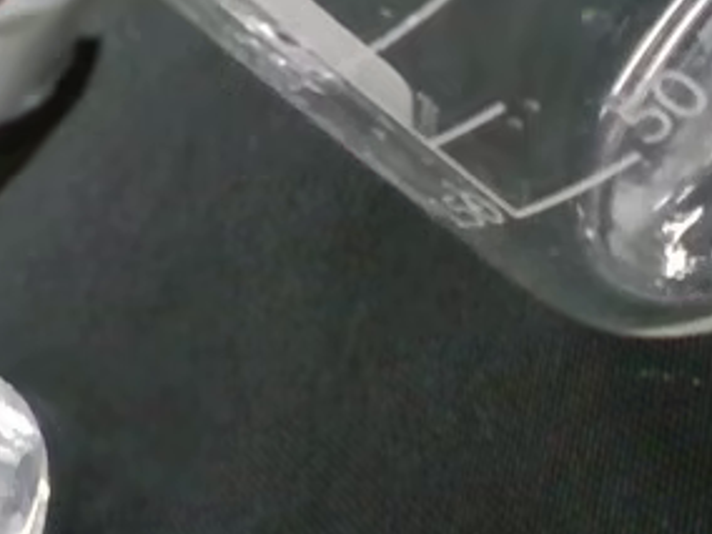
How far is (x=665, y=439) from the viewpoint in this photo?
131mm

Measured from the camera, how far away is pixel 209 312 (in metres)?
0.190

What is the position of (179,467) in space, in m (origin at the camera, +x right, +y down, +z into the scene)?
(-0.020, 0.023, 0.175)

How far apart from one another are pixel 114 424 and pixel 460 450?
59mm

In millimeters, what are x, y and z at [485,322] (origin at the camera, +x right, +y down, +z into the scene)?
(13, 6, 154)

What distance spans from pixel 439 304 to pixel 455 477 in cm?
2.3

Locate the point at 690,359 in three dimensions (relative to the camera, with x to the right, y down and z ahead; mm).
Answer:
(28, 8, 134)

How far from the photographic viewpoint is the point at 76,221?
0.751 feet

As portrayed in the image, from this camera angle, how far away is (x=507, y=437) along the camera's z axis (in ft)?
0.471

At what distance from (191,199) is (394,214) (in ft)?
0.141

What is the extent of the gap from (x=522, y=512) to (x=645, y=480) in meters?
0.012

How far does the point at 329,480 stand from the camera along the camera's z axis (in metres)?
0.156

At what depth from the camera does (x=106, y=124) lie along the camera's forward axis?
0.242 m

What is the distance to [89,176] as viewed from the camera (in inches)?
9.24

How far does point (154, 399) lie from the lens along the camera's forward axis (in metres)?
0.186

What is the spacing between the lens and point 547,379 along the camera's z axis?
14.4cm

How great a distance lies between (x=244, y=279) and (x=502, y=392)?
2.01 inches
